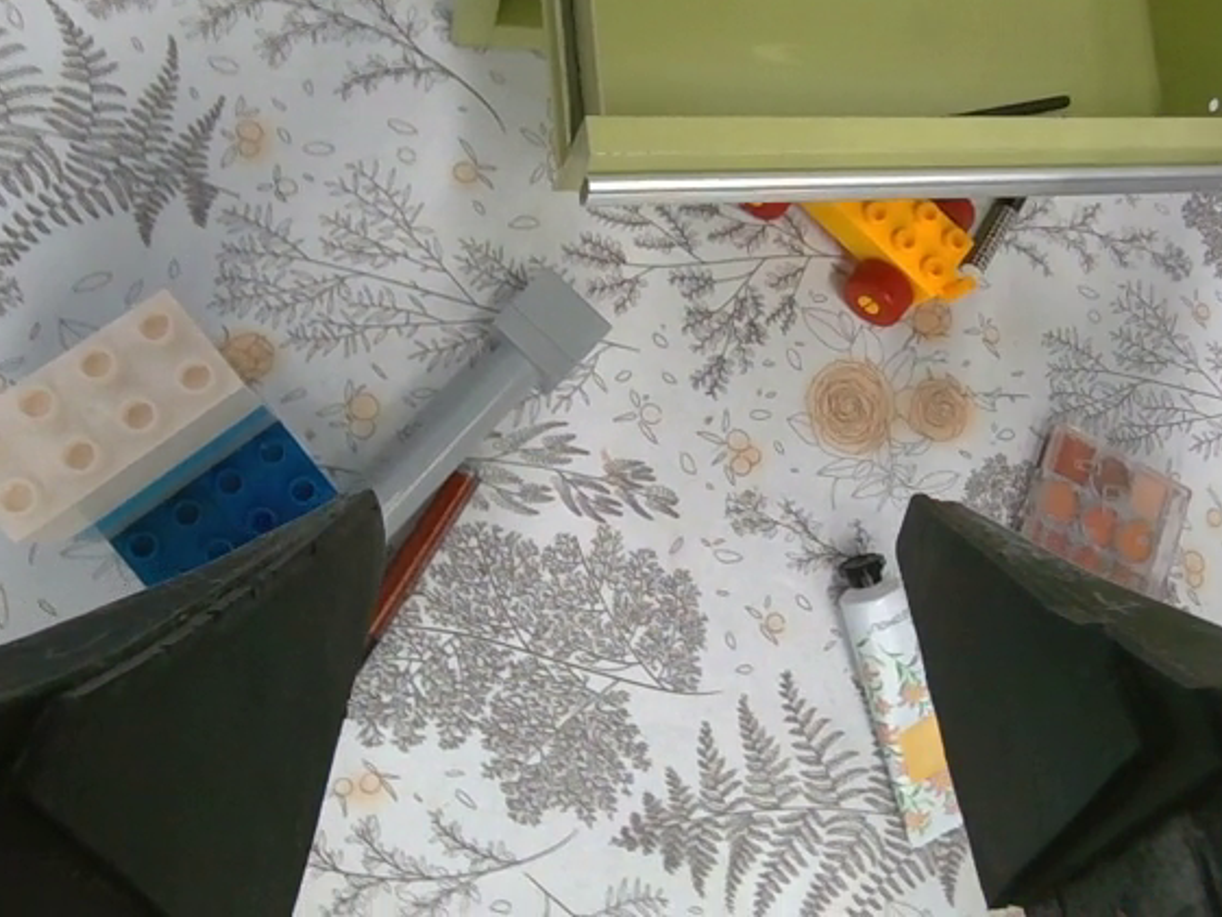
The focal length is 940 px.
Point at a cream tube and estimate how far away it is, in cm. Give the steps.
Location: (876, 617)
Endpoints: (861, 555), (932, 840)
Size in the image = √((932 − 861)² + (840 − 555)²) = 294 px
Real size ≈ 11.8 cm
Depth = focal length × real size / size in the image = 940 × 11.8 / 294 = 37.7 cm
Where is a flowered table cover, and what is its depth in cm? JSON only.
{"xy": [164, 99], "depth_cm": 33.5}
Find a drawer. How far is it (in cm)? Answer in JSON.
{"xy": [793, 11], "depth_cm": 31.1}
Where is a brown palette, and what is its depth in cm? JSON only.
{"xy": [1107, 508], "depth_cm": 40.4}
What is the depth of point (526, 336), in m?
0.324
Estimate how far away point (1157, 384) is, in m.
0.426
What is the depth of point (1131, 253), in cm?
43.3
